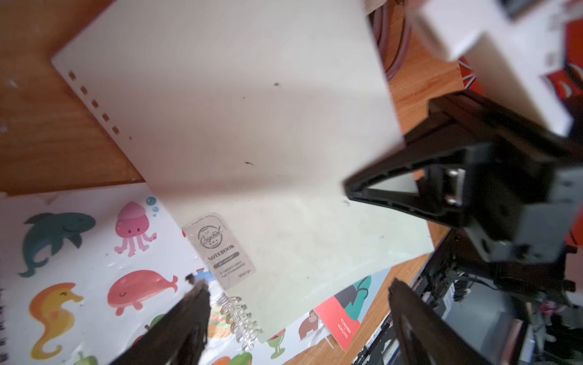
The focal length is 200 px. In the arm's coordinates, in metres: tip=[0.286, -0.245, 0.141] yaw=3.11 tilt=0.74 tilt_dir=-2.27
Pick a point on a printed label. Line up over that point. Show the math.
Printed label: at (221, 249)
Going straight down, the gripper lands at: (242, 252)
Gap right in the picture ≈ -0.014 m
Gap up in the picture ≈ 0.002 m
Picture right, in the arm's axes = (cos(yaw), sin(yaw)) = (cos(3.11), sin(3.11)) = (-1.000, 0.032)
Picture up, in the arm's axes = (-sin(yaw), cos(yaw)) = (-0.032, -1.000)
Move = gap right * picture right + gap up * picture up = -0.014 * (-1.000, 0.032) + 0.002 * (-0.032, -1.000) = (0.014, -0.002) m
New position = tip + move = (0.286, -0.245) + (0.014, -0.002) = (0.300, -0.247) m
Length of the move = sqrt(0.014^2 + (-0.002)^2) = 0.014 m
Already lined up (within 0.02 m)? 0.014 < 0.02, so yes
